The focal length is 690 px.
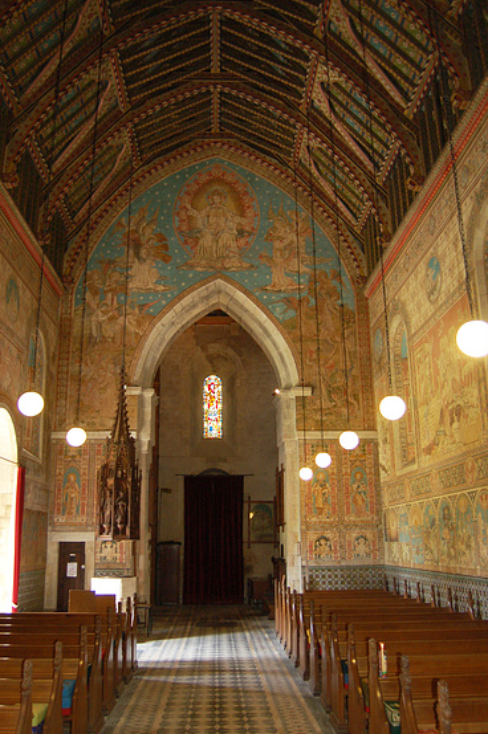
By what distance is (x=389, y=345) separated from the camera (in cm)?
1514

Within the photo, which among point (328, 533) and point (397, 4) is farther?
point (328, 533)

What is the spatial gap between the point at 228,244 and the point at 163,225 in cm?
178

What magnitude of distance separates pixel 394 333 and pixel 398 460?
9.19 ft

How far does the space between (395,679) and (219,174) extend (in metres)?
15.0

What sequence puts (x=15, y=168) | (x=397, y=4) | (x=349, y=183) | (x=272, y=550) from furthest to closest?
(x=272, y=550) → (x=349, y=183) → (x=15, y=168) → (x=397, y=4)

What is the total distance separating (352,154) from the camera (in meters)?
15.3

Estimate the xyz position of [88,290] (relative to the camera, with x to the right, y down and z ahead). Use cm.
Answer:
(-403, -197, 1767)

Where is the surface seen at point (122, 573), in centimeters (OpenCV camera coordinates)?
(-285, 483, 1612)

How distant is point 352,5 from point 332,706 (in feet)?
35.7

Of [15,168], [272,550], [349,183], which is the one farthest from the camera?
[272,550]

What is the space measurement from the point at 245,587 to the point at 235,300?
11.7m

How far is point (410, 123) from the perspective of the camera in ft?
41.6

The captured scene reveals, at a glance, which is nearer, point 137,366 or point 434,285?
point 434,285

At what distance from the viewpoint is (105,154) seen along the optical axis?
53.3ft

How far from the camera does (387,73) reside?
41.2 ft

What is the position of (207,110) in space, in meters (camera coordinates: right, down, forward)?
(-0.92, -6.46, 17.20)

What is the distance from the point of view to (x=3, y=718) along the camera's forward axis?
4.42m

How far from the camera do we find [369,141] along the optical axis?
14.6 metres

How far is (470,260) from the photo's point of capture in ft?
34.0

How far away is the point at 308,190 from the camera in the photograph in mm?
18155

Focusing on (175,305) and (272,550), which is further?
(272,550)

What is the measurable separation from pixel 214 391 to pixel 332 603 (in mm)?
15176
